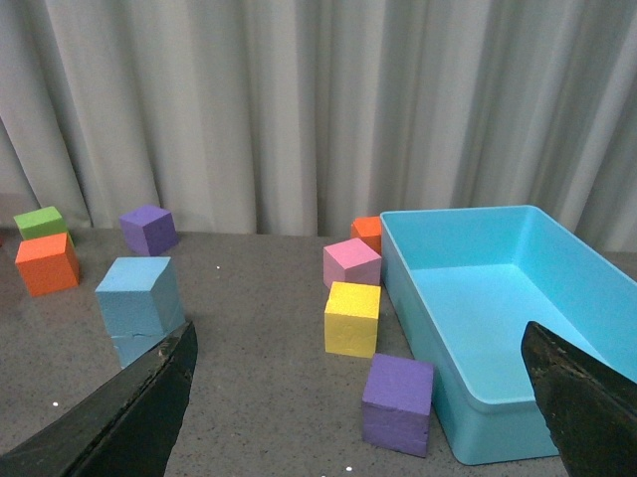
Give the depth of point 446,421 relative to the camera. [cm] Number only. 36.3
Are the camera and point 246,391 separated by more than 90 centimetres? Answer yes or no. No.
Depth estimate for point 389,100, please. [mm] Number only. 621
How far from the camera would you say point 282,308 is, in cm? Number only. 54.2
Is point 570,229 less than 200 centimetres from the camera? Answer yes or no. Yes.
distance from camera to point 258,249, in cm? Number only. 67.7
